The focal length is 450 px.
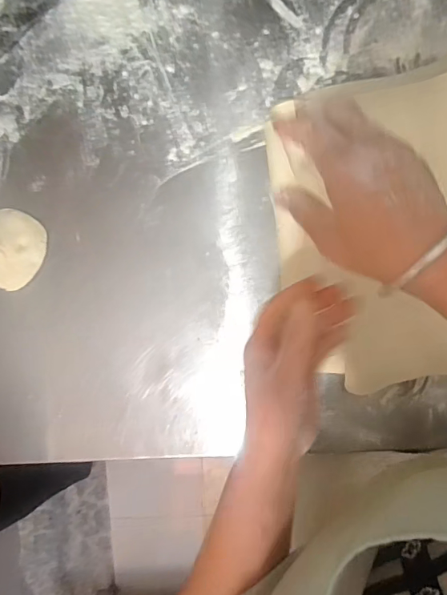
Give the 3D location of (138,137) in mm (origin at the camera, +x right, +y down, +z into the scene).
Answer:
(-92, -176, 556)

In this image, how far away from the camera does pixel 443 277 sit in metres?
0.24

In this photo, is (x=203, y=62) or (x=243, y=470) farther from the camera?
(x=203, y=62)

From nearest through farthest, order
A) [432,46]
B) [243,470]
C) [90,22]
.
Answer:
1. [243,470]
2. [432,46]
3. [90,22]

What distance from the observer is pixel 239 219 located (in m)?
0.54

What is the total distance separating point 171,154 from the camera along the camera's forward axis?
21.64 inches

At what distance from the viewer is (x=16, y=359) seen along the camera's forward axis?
574mm

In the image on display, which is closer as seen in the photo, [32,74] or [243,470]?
[243,470]

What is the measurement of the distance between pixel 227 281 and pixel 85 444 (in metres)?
0.26

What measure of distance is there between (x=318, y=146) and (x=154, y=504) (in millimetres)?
1306

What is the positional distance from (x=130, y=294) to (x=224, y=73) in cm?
27.0

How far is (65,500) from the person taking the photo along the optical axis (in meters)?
1.32

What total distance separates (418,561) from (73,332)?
1.473ft

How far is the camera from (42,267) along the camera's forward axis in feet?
1.84

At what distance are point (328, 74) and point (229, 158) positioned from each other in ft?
0.46

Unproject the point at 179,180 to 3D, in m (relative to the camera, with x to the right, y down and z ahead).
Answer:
(-0.047, -0.127, 0.549)

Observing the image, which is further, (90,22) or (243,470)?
(90,22)

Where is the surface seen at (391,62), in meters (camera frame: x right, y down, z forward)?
(0.186, -0.248, 0.516)

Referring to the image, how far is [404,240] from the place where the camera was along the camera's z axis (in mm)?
254

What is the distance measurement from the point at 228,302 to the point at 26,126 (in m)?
0.31

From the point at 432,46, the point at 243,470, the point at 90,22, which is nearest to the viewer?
the point at 243,470

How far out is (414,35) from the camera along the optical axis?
0.51 metres

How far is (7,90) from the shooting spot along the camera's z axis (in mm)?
585
